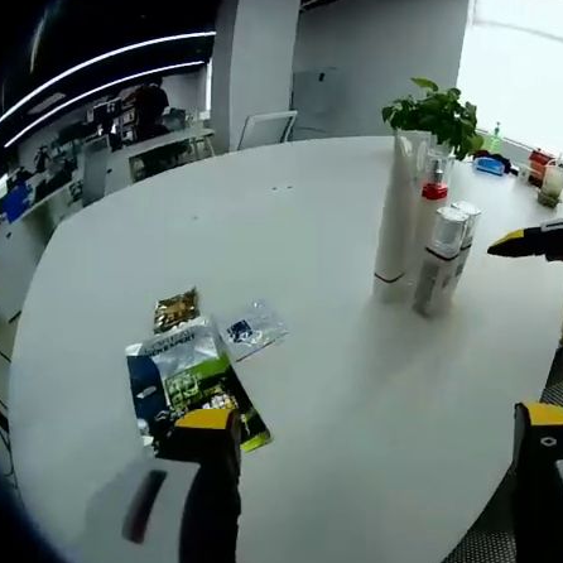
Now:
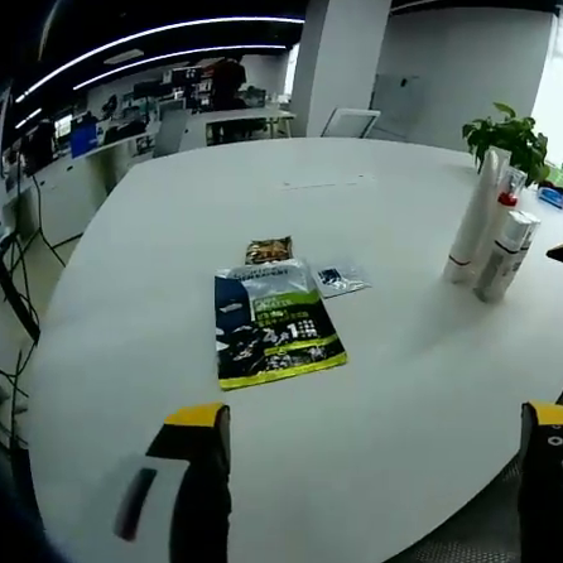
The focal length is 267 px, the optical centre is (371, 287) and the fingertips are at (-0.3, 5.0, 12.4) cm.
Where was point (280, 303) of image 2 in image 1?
[191, 379]
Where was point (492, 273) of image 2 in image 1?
[430, 286]
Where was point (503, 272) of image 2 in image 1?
[442, 282]
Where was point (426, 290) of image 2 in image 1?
[355, 320]
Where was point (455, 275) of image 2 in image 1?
[386, 294]
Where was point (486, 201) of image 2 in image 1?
[406, 200]
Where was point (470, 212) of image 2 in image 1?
[388, 216]
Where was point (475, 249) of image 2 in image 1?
[403, 259]
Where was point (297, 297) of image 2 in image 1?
[207, 367]
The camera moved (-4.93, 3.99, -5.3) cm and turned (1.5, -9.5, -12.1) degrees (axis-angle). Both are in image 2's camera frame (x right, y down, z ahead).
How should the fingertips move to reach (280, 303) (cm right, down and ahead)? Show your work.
In image 1: (191, 379)
Lens distortion: too large to triangulate
Depth by eye ≈ 27.1 cm
Right of the camera ≈ -9.7 cm
Down from the camera ≈ 1.7 cm
Offset = (right, down, depth) - fingertips = (-9.7, 1.7, 27.1) - (-0.3, 5.0, 12.4) = (-9.4, -3.3, 14.7) cm
If I closed now, would that point be between the fingertips? no
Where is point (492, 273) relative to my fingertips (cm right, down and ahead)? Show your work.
In image 1: (430, 286)
Lens distortion: small
Without the rotation = (430, 286) rotated by (-1.5, 9.5, 12.1) degrees = (476, 311)
Disparity in y = 311 - 273 = 38 px
Pixels from centre = 311 - 287 = 24 px
Depth = (focal length * move down - pixels from centre * move ahead) / disparity = (267 * 3.99 - 24 * (-5.3)) / 38 = (1065.33 - (-127.2)) / 38 = 1192.53 / 38 = 31.4 cm
Right of the camera ≈ 15.3 cm
Down from the camera ≈ -1.8 cm
Offset = (right, down, depth) - fingertips = (15.3, -1.8, 31.4) - (-0.3, 5.0, 12.4) = (15.6, -6.8, 19.0) cm
If I closed now, would that point be between the fingertips? no
